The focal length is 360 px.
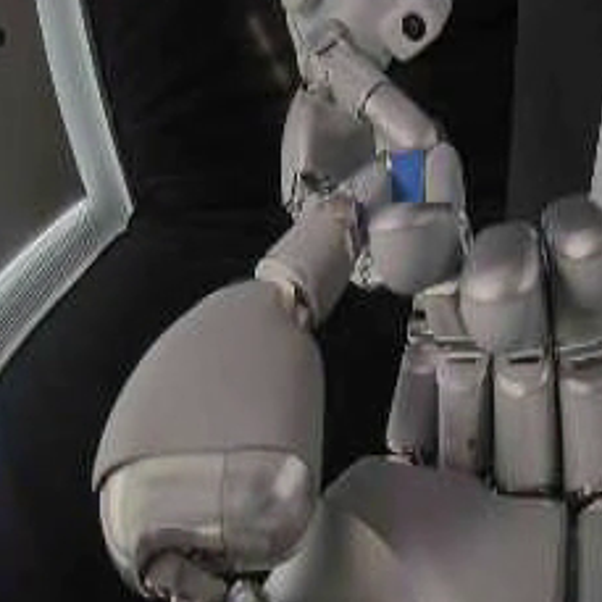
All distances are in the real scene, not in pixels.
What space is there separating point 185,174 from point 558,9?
5.131 feet

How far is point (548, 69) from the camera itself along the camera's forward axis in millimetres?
395

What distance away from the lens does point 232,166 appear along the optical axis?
1.42 metres

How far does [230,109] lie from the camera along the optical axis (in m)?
1.26

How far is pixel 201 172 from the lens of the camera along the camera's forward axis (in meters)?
1.54

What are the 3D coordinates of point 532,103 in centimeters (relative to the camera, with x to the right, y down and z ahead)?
(39.4, -27.3, 49.2)

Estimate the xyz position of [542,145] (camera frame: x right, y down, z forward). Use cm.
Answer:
(38.2, -19.7, 46.1)

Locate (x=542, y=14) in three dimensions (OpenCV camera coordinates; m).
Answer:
(0.350, -0.345, 0.380)

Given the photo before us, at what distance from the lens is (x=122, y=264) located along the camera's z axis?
156.2cm

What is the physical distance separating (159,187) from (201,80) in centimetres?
66.2

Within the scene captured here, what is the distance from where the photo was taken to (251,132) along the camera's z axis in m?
1.27

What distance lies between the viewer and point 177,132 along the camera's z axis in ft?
4.85

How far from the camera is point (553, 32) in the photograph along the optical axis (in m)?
0.35

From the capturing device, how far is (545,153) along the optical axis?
1.478 ft
